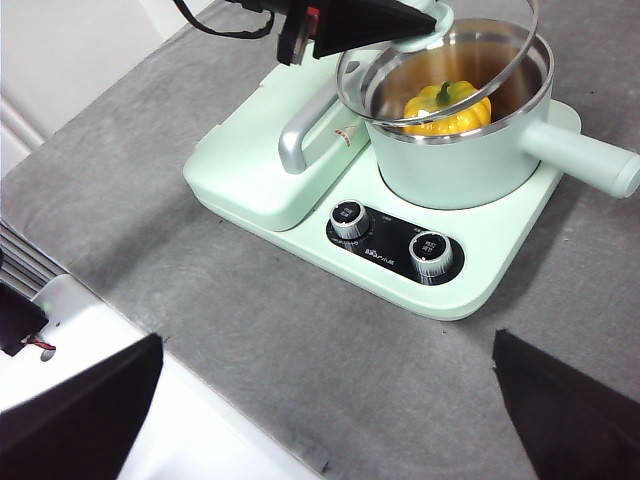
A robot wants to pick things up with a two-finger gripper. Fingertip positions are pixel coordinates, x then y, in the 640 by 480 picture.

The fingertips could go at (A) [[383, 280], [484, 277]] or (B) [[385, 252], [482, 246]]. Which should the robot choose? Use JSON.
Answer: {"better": "B", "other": "slips"}

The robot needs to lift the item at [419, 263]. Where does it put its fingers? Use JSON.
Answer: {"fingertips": [[399, 262], [465, 251]]}

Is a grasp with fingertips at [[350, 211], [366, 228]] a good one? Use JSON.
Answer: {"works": false, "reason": "too_narrow"}

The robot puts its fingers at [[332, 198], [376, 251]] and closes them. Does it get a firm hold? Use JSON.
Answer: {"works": true}

